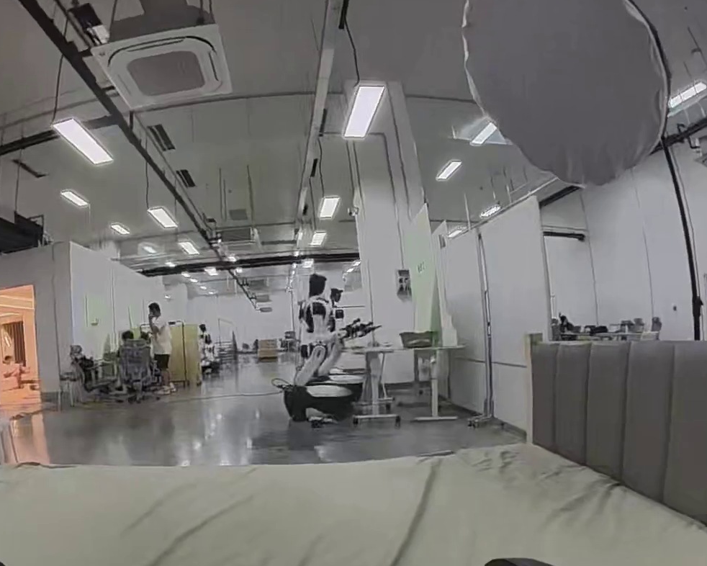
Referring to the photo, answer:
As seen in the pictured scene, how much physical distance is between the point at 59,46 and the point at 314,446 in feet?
13.886

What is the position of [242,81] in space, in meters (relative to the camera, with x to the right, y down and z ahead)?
(-1.641, -3.492, 6.399)

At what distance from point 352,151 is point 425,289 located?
11.588 ft

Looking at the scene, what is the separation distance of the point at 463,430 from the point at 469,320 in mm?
1120

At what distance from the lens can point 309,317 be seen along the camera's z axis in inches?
171.10

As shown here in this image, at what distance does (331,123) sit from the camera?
770.3 centimetres

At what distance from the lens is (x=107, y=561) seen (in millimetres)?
508

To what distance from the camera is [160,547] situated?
1.944ft

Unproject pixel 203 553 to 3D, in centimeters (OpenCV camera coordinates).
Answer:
(-25.4, 48.6, 59.0)

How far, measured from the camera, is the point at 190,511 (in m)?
0.778

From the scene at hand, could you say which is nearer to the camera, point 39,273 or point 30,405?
point 30,405

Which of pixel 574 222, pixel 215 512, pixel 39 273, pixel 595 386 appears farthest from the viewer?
pixel 574 222

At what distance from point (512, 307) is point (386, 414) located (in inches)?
74.13

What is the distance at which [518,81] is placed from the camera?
1.399m

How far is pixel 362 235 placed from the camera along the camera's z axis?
22.479 feet

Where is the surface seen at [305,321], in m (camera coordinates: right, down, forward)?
(-0.510, 0.410, 4.378)

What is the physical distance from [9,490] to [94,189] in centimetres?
914.8

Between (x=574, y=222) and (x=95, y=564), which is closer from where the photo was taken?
(x=95, y=564)

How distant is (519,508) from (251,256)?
859.1 cm

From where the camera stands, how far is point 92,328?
22.274 feet

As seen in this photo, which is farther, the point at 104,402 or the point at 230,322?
the point at 230,322

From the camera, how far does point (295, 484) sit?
1.016 meters

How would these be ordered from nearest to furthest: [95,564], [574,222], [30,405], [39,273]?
[95,564] < [30,405] < [39,273] < [574,222]
